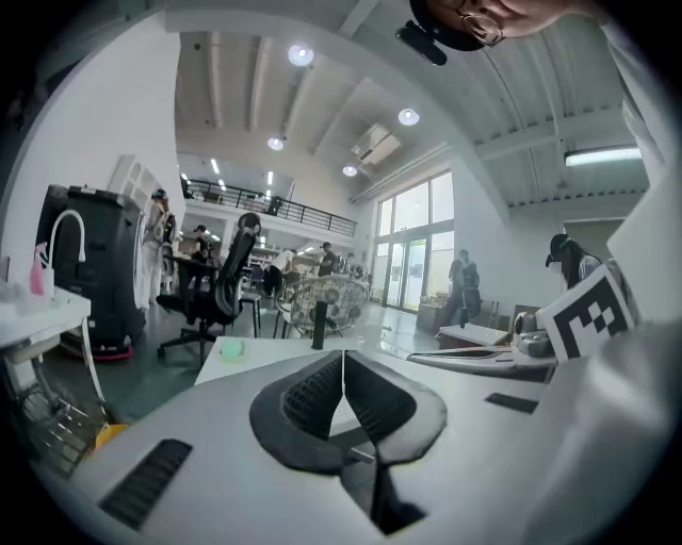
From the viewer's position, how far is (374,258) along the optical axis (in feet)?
20.189

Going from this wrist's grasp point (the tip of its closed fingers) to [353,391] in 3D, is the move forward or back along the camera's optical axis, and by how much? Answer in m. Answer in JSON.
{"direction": "back", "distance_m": 0.020}

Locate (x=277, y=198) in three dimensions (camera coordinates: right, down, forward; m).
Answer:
(-2.435, -2.775, 5.525)

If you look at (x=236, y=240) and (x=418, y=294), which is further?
(x=418, y=294)

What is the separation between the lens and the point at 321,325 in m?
0.565

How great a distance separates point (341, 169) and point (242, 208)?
13.692ft

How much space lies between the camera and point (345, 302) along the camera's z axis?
2.596ft

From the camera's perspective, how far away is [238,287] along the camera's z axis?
1089 mm

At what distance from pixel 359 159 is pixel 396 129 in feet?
4.851

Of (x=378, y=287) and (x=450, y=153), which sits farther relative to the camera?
(x=378, y=287)

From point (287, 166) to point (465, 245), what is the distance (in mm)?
6254

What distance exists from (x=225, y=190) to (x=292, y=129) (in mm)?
3205

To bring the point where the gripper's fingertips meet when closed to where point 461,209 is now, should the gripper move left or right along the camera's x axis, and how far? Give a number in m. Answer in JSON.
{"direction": "right", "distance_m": 2.866}

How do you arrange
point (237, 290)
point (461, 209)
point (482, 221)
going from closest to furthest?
point (237, 290) → point (482, 221) → point (461, 209)

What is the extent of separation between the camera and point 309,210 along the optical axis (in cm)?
606.5

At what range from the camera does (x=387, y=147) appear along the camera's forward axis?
418.0 centimetres

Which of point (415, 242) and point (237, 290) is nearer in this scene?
point (237, 290)

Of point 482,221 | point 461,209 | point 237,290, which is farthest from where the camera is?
point 461,209

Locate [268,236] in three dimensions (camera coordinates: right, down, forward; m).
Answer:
(-2.893, -1.369, 5.877)

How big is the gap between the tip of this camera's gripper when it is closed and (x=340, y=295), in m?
0.651

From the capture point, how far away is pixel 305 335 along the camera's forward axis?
0.786 metres

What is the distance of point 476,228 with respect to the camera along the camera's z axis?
2881mm

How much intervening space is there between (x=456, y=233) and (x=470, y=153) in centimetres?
242.0

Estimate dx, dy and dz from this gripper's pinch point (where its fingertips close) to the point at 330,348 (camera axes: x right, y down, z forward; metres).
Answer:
(-0.051, 0.242, 0.470)

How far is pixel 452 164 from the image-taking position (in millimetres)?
3402

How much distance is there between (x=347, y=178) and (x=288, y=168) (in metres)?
2.480

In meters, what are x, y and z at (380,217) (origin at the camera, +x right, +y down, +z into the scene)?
(1.562, -2.189, 6.202)
